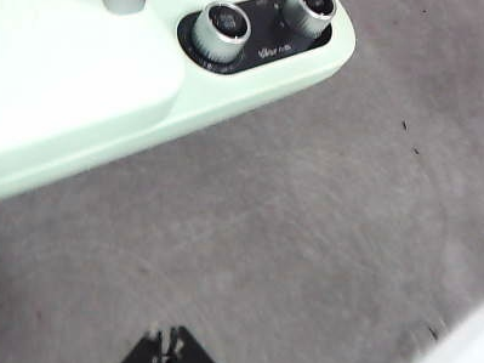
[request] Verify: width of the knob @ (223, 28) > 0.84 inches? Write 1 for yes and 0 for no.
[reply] 1
